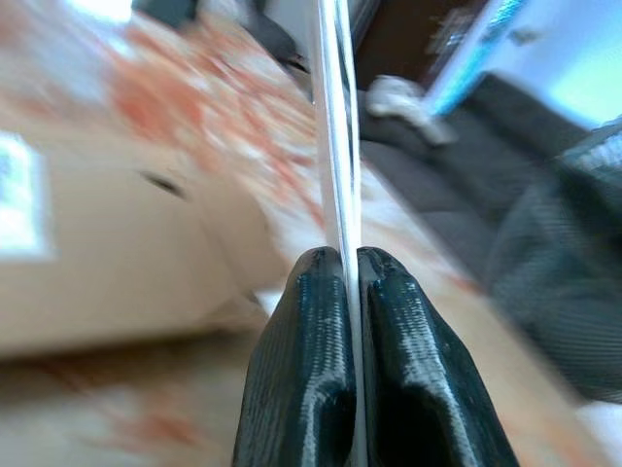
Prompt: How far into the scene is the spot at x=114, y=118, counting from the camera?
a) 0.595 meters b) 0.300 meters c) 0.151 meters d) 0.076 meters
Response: b)

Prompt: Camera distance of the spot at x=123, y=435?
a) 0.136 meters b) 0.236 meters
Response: a)

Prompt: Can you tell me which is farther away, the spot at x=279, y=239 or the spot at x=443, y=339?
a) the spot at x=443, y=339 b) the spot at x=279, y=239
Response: b)

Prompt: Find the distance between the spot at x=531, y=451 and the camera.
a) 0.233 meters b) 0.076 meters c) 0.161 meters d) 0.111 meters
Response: a)

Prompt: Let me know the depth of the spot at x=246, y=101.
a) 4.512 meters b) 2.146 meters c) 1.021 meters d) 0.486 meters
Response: d)

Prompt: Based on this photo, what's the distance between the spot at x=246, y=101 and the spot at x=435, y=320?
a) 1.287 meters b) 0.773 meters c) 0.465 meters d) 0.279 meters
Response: c)

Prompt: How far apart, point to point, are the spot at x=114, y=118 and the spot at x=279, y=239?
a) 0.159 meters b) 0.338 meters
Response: a)

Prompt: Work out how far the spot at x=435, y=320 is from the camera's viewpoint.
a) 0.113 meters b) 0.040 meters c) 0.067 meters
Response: c)

